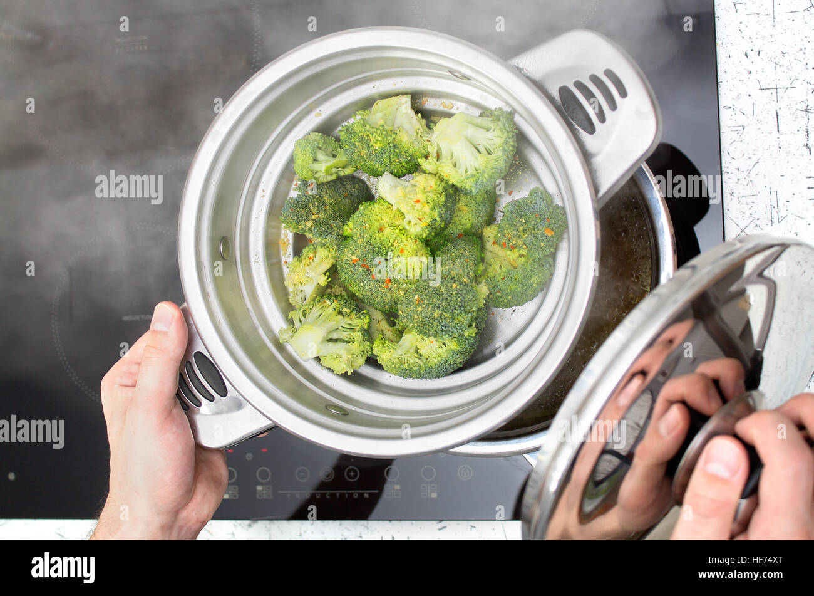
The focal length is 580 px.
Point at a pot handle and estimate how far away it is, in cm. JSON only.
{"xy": [597, 103], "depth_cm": 31.2}
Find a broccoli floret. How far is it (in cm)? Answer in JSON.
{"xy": [521, 250], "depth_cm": 34.1}
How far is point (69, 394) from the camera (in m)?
0.413
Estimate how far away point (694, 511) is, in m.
0.267
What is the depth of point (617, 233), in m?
0.371
